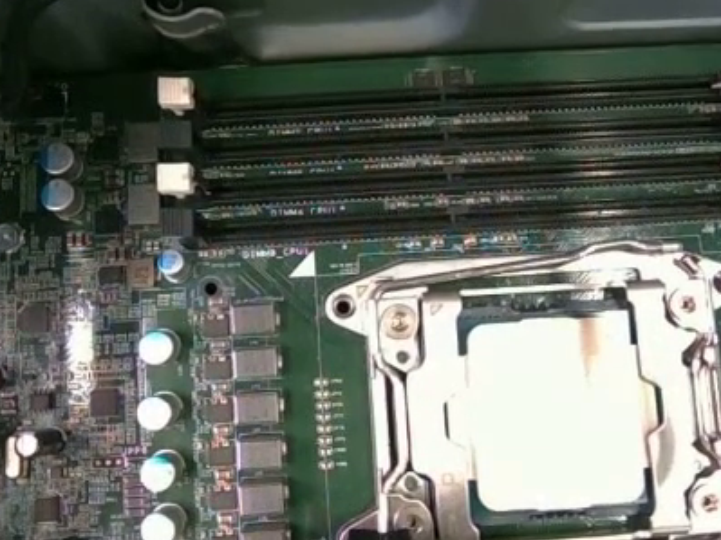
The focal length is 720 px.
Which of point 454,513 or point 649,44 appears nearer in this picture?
point 454,513

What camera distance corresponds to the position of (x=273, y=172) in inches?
6.99

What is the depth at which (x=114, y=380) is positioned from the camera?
0.562 feet

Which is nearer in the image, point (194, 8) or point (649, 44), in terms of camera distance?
point (194, 8)

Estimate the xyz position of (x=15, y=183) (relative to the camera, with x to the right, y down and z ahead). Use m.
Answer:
(-0.086, -0.022, 0.177)

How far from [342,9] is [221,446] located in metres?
0.11

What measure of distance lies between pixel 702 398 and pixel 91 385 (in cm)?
14.5

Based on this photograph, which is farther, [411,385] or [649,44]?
[649,44]

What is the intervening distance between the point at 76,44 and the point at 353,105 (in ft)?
0.22

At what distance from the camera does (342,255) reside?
0.18 m

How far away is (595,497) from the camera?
0.16 m

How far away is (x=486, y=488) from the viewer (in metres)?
0.16

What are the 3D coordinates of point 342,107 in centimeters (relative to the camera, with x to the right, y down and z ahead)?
(-0.5, -4.1, 17.8)

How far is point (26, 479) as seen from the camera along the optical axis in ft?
0.55

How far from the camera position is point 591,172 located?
179 millimetres

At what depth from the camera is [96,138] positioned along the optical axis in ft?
0.58

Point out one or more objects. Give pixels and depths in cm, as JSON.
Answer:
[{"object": "cpu cover", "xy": [691, 385], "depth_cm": 16.9}, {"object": "green motherboard", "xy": [295, 313], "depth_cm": 17.4}]

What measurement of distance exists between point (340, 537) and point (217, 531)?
29 mm
